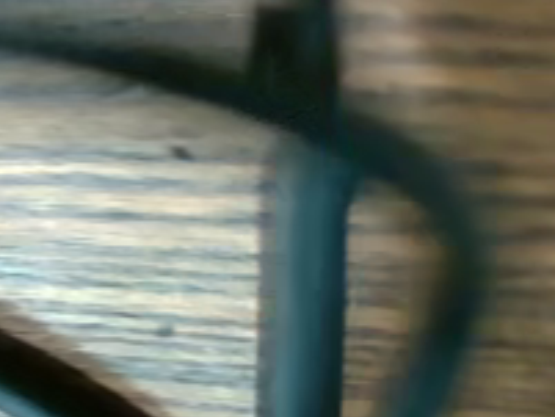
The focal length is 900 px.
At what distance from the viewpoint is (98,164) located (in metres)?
0.079

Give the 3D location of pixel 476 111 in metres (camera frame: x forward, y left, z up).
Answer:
(0.067, -0.015, 0.007)

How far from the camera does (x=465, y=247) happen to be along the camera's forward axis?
7.2cm

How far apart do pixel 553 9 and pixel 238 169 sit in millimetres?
28

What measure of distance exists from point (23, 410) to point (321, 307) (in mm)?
37

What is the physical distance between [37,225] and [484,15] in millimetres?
44

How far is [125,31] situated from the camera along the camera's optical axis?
2.82 inches

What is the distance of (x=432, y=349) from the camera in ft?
0.255

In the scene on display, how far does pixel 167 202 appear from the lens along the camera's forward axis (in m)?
0.078

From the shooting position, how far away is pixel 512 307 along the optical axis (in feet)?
0.241

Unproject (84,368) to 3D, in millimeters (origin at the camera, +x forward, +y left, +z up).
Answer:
(91, 20, -16)

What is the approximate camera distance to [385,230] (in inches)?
2.89

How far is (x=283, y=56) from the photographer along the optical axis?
6.9 centimetres

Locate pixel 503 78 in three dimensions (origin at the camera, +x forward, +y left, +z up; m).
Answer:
(0.065, -0.016, 0.009)

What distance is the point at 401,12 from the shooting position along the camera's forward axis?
0.065 m
